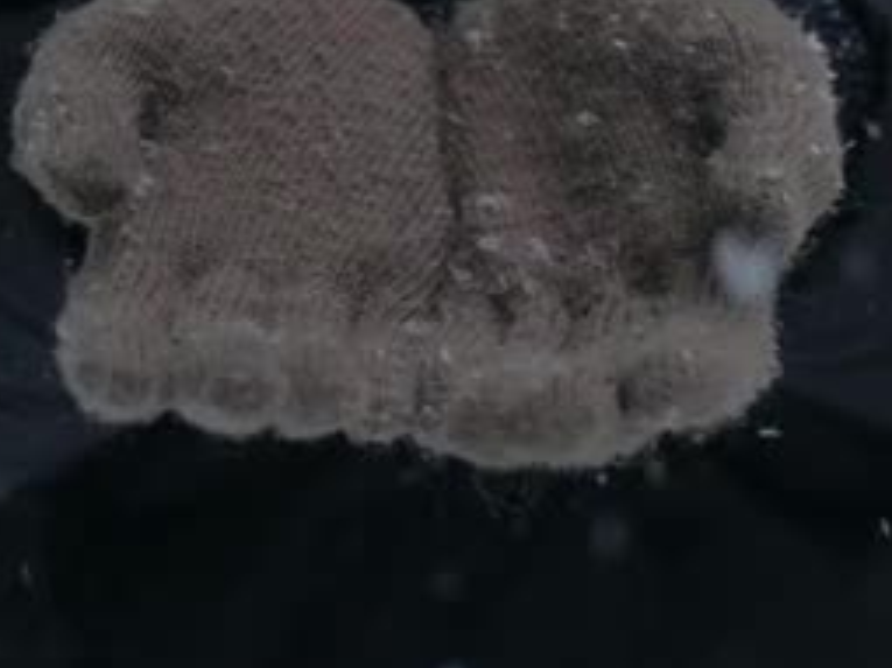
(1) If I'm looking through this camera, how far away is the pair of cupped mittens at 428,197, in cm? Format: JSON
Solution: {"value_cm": 91.8}
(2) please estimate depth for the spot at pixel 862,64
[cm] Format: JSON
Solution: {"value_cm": 99.8}
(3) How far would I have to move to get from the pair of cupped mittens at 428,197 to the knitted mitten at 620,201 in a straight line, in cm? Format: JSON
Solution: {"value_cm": 4.9}
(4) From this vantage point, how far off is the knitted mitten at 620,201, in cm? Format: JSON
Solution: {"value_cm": 90.6}
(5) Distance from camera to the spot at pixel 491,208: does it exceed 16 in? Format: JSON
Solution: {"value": true}
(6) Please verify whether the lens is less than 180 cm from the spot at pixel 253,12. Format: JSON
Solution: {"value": true}
